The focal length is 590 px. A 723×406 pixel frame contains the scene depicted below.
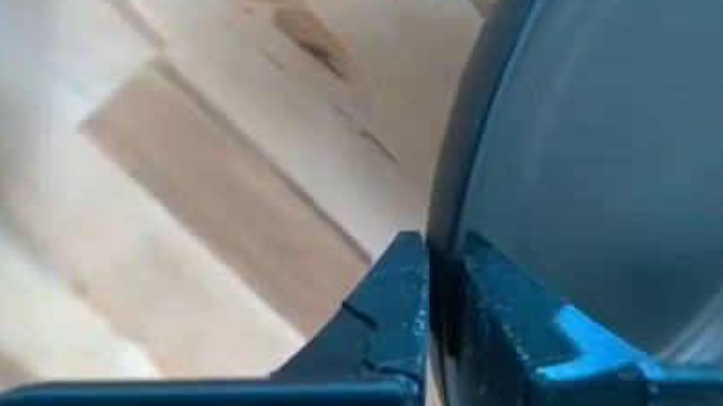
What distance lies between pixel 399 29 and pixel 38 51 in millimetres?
122

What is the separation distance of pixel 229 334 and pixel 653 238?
0.539ft

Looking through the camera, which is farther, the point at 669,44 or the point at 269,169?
the point at 269,169

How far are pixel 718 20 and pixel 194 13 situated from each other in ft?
0.52

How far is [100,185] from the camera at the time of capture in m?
0.22

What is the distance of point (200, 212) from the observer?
0.734 ft

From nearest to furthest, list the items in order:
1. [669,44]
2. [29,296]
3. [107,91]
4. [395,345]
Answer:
1. [395,345]
2. [669,44]
3. [107,91]
4. [29,296]

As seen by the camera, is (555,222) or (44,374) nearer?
(555,222)

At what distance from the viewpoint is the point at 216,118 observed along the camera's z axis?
0.21 m

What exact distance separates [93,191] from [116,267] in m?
0.03

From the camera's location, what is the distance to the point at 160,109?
0.21m

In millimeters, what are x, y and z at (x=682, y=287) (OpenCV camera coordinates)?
(94, 25, 171)

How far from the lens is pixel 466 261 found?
90mm

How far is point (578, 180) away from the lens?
14.1 cm

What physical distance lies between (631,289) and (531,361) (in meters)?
0.11

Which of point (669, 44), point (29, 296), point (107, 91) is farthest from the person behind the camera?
point (29, 296)

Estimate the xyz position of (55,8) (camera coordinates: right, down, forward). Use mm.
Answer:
(-101, -64, 191)

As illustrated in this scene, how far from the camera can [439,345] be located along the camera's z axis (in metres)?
0.10

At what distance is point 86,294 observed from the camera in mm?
232

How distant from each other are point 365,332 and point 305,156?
156 millimetres

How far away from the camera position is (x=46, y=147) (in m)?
0.21

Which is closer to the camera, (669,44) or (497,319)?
(497,319)

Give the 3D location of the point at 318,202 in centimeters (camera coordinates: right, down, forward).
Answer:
(-1.6, -0.1, 22.7)
